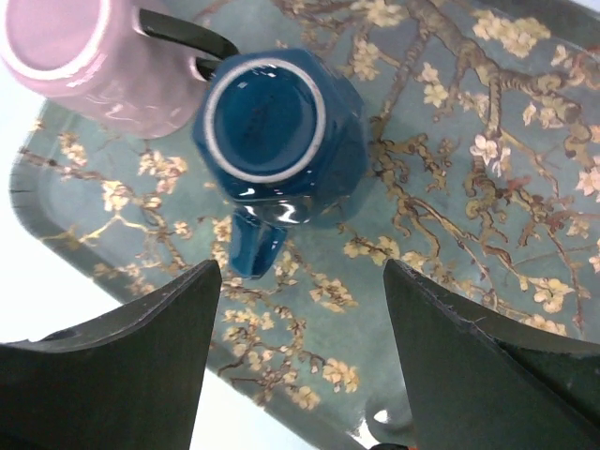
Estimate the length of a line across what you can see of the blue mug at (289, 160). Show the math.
Actual size ~ 6.8 cm
Edges: (258, 53), (307, 221)
Size in the image = sqrt((307 - 258)**2 + (221 - 53)**2) = 175 px
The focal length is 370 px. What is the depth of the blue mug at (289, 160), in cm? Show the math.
Distance from the camera = focal length * actual size / size in the image = 370 * 6.8 / 175 = 14.4 cm
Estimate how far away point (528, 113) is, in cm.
22.3
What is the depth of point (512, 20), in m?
0.226
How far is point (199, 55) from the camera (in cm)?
24.4
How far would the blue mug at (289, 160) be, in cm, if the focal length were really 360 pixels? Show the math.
Distance from the camera = focal length * actual size / size in the image = 360 * 6.8 / 175 = 14.0 cm
